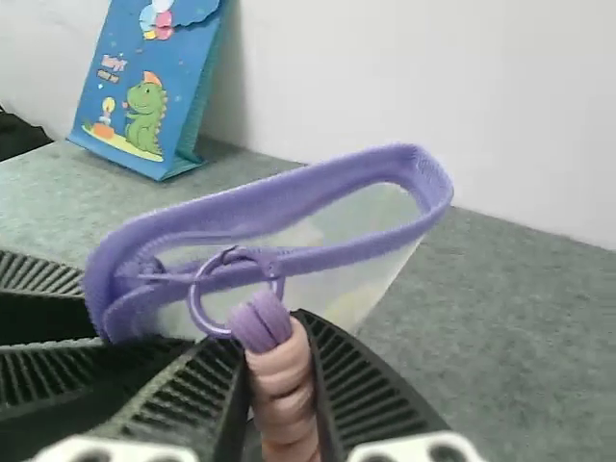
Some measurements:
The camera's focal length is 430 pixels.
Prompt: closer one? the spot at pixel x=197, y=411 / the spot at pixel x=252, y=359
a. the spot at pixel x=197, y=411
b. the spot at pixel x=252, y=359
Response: a. the spot at pixel x=197, y=411

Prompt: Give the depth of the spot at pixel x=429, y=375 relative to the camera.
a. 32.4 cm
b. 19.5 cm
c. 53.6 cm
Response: a. 32.4 cm

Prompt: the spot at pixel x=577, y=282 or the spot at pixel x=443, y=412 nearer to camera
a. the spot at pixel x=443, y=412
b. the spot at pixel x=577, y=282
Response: a. the spot at pixel x=443, y=412

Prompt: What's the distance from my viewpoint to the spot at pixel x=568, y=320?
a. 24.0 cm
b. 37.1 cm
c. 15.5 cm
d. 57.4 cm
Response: b. 37.1 cm

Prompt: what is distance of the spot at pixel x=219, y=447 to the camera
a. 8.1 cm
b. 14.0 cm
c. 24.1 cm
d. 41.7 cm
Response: a. 8.1 cm

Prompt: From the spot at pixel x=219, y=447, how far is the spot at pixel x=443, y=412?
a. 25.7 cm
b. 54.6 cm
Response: a. 25.7 cm

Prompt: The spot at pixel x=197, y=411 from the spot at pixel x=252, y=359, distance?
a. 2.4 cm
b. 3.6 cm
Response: a. 2.4 cm

